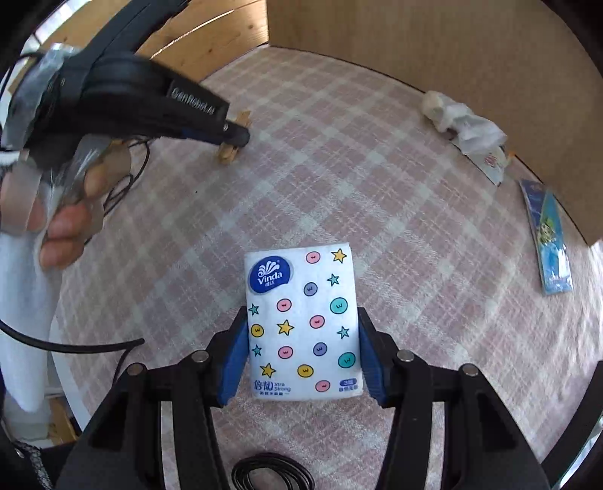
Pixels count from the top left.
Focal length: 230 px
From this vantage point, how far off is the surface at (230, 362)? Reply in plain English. That's 7.8 centimetres.
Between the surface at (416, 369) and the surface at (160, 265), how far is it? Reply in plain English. approx 20.7 centimetres
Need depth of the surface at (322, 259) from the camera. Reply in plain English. Roughly 10.6 centimetres from the viewpoint.
